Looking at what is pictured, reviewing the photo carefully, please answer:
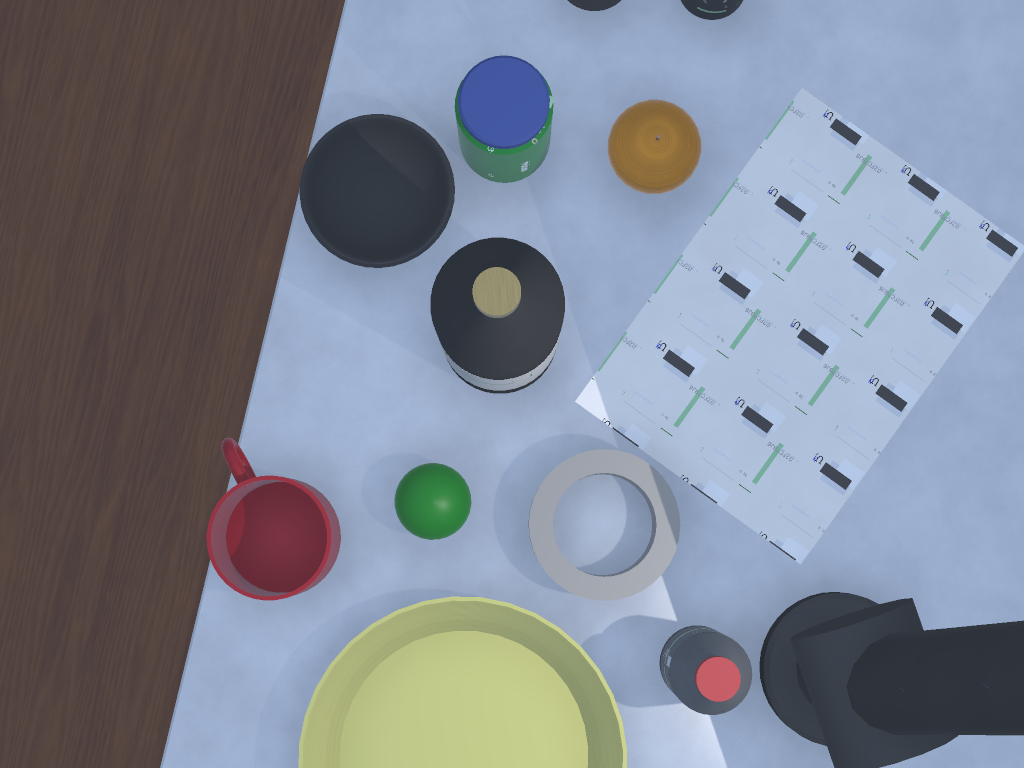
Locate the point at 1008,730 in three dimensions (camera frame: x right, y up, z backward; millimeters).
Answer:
(285, -199, -1223)

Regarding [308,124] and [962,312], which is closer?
[962,312]

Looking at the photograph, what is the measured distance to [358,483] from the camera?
1610 mm

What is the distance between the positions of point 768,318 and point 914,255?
0.12m

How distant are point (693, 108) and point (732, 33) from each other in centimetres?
6.6

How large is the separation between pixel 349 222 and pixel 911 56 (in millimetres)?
448

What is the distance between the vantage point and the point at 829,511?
1.61 m

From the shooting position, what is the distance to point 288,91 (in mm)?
2500

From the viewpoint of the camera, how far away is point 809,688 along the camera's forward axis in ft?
4.65

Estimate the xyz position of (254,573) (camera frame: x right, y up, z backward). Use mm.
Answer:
(-194, -142, -1602)

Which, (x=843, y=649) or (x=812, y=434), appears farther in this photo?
(x=812, y=434)

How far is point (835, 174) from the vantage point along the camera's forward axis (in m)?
1.62

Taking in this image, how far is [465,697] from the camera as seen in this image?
159.5cm

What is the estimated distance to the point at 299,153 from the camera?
2.50 m

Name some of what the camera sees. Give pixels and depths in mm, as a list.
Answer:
- bowl [377,190]: 1621 mm
- jar [504,118]: 1477 mm

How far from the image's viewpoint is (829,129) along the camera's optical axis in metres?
1.63

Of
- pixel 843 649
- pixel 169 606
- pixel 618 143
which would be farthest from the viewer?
pixel 169 606

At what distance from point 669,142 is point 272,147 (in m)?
1.02
